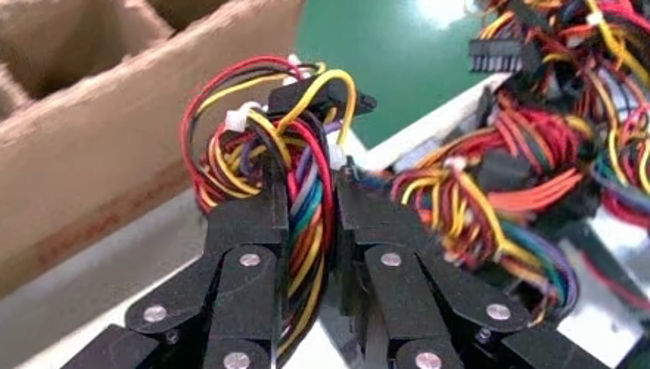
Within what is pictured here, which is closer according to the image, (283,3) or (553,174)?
(553,174)

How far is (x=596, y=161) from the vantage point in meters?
0.33

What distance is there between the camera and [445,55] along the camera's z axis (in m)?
1.67

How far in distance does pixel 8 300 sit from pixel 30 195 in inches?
7.70

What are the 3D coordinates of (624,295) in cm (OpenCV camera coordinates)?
(16.0, 6.0, 36.4)

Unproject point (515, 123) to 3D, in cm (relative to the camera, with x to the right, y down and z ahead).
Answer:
(9.3, -3.1, 33.0)

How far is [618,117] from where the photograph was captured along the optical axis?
1.118 ft

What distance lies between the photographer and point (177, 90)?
404mm

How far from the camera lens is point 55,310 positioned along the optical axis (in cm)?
55.3

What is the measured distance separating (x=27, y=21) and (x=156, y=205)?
0.25m

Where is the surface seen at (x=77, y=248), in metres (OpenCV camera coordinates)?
(-0.220, 0.057, 0.553)

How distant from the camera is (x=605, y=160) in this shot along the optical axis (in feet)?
1.07

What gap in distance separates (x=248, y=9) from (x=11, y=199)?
0.19 metres

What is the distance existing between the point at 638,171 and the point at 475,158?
0.247 feet

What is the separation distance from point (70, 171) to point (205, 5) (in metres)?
0.19

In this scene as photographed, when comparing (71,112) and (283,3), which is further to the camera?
(283,3)

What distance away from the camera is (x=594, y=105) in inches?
13.81

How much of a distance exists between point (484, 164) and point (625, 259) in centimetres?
10.2

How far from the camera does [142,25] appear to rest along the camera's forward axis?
0.39 metres

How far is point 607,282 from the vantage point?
1.200ft
